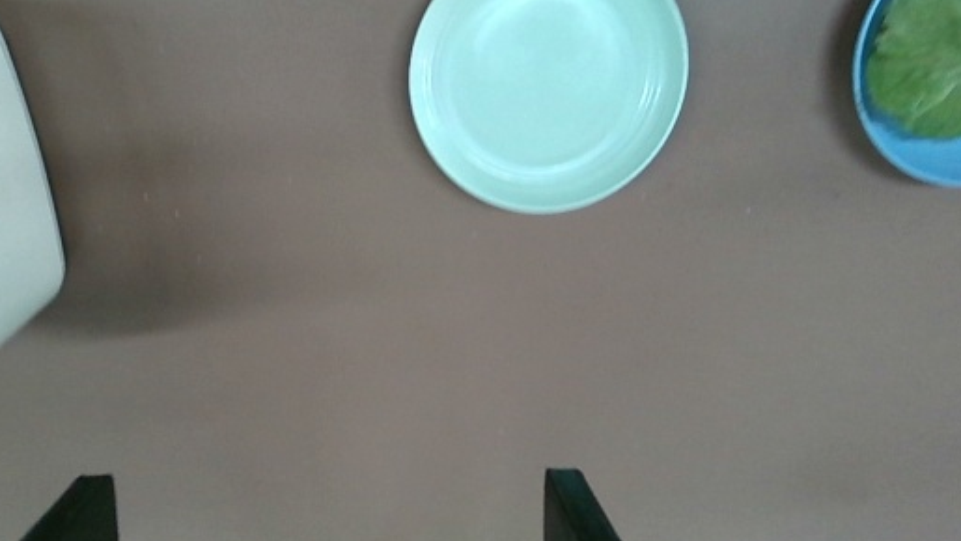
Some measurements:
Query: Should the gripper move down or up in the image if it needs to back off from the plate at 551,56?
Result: down
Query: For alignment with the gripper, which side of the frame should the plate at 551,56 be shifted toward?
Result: left
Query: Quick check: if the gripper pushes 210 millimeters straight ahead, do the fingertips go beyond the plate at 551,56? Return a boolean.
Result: False
